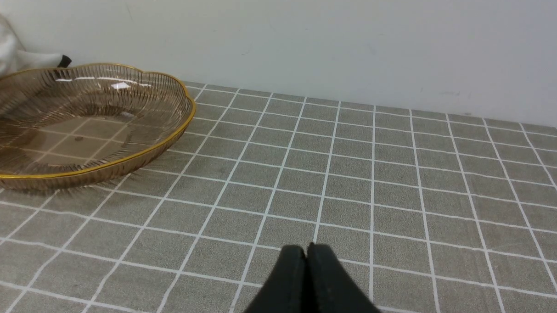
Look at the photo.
* **the spot at 152,128 vs the spot at 259,94 nearer camera:** The spot at 152,128
* **the plate near 31,110 to the spot at 148,248 depth separation:** 16.5 cm
* **camera range to the spot at 217,146:** 46.6 cm
* **d(the spot at 23,87, the plate near 31,110):** 3.1 cm
* **camera range to the spot at 23,87:** 50.6 cm
* **further back: the spot at 279,61 or the spot at 119,284:** The spot at 279,61
* **dist the spot at 259,94 to the spot at 279,61:** 5.4 cm
